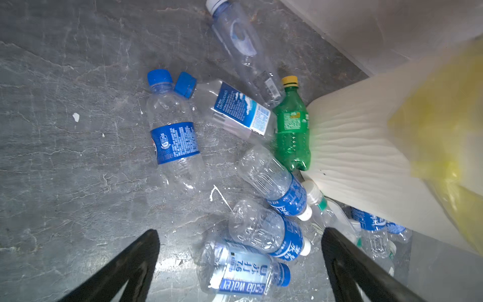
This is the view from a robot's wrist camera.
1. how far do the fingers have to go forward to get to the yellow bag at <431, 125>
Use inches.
3.6
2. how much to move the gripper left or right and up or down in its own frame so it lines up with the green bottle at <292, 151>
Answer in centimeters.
right by 9.2 / down by 5.6
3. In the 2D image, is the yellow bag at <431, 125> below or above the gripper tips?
above
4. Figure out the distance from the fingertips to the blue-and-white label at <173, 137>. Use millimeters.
151
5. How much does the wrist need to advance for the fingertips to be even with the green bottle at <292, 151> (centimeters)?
19.3
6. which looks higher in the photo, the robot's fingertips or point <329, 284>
the robot's fingertips
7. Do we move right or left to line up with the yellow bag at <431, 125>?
right
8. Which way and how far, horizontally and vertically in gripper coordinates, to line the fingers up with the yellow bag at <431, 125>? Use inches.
right by 7.4 / up by 1.1
